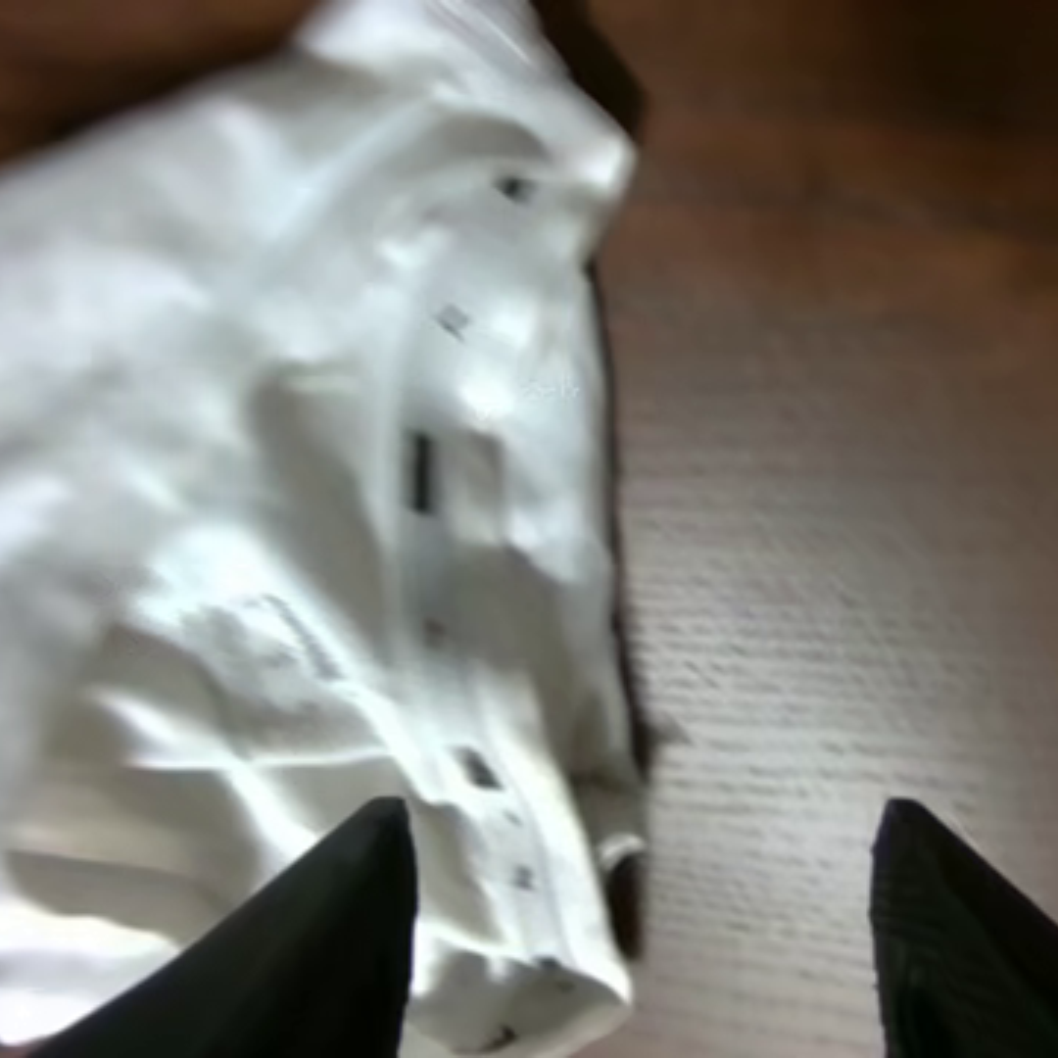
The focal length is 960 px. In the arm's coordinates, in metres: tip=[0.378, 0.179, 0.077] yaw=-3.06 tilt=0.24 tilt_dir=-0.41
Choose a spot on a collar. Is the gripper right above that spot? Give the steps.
Collar: at (462, 442)
Going straight down, the gripper lands at: (750, 571)
Gap right in the image ~ -0.051 m
Gap up in the image ~ 0.023 m
Image right, in the arm's axes = (cos(yaw), sin(yaw)) = (cos(-3.06), sin(-3.06)) = (-0.997, -0.082)
Image up, in the arm's axes = (-sin(yaw), cos(yaw)) = (0.082, -0.997)
Move = gap right * image right + gap up * image up = -0.051 * (-0.997, -0.082) + 0.023 * (0.082, -0.997) = (0.053, -0.019) m
Target = tip + move = (0.378, 0.179) + (0.053, -0.019) = (0.431, 0.160) m
Distance to move = sqrt(0.053**2 + (-0.019)**2) = 0.056 m
Lined up (within 0.02 m)? 0.056 >= 0.02, so no
